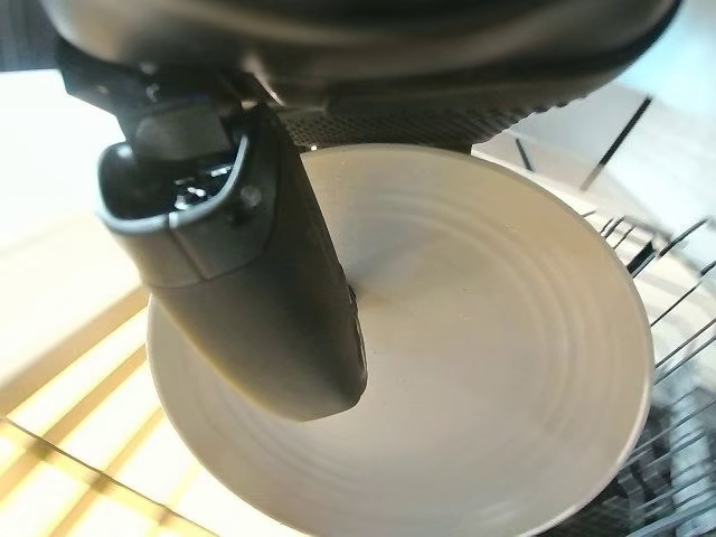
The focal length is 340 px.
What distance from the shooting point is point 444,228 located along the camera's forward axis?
0.388ft

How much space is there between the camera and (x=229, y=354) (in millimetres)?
67

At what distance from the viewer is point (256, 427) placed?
158 millimetres

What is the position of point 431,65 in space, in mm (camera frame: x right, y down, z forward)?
(10, -30, 47)

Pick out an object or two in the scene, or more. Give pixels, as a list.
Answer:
- plate [470, 348]

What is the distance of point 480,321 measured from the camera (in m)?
0.133

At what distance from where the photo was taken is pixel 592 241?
10.9 cm

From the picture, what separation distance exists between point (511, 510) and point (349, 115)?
17.0cm

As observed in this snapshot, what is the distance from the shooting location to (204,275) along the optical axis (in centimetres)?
5.5

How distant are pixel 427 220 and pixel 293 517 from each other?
14.8 centimetres

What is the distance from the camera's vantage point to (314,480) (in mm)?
164

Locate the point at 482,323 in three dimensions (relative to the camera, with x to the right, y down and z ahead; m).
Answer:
(0.050, 0.017, 0.133)

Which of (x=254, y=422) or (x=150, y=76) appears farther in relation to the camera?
(x=254, y=422)

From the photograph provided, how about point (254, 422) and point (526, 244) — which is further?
point (254, 422)

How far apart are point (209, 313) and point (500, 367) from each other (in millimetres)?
120

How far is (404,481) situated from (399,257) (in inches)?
4.40

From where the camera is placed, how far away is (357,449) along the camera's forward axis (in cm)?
16.4

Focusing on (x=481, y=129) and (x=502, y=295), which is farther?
(x=502, y=295)
